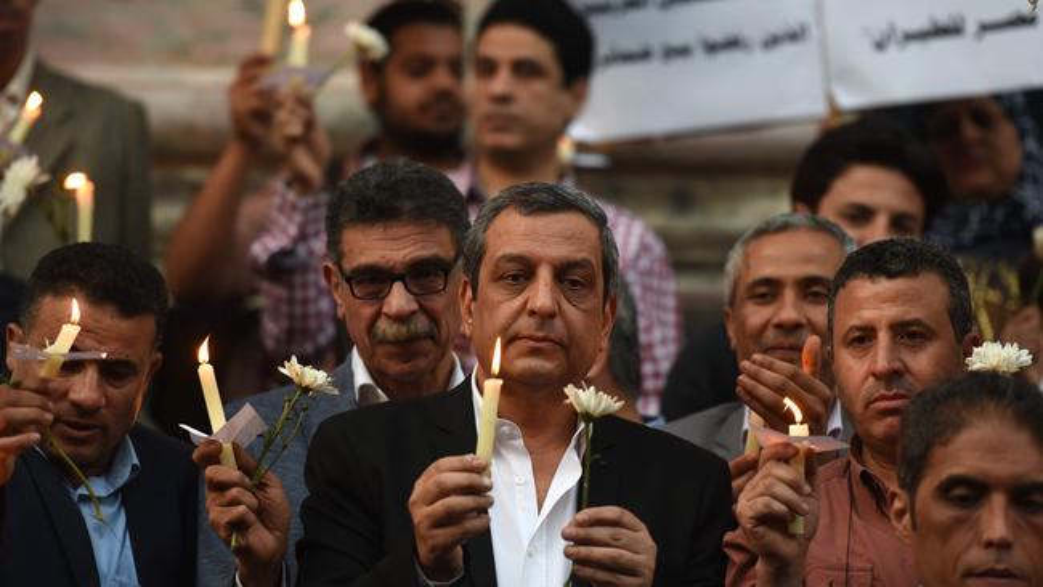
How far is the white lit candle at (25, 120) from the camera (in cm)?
1154.7
